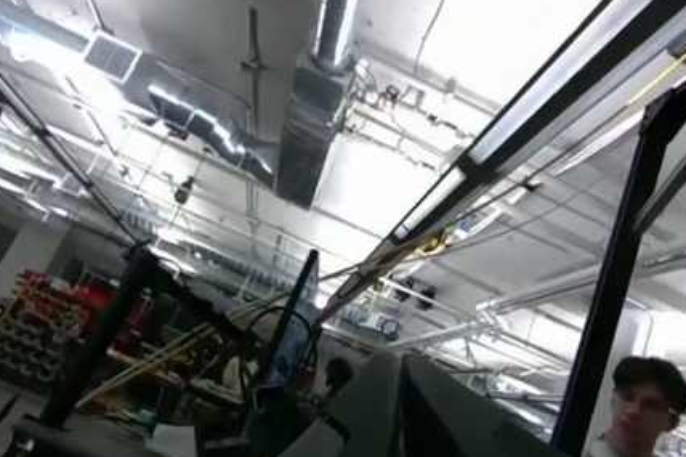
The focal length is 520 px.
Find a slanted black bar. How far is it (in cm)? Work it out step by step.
Position in the image: (143, 268)
Opposite edges: (50, 425), (151, 254)
Size in the image = √((151 - 50)² + (425 - 254)²) = 199 px
Actual size ≈ 38.4 cm
Depth = focal length · actual size / size in the image = 520 · 38.4 / 199 = 100.3 cm
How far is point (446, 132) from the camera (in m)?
3.126
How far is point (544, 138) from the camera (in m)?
1.814
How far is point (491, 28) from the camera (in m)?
2.388
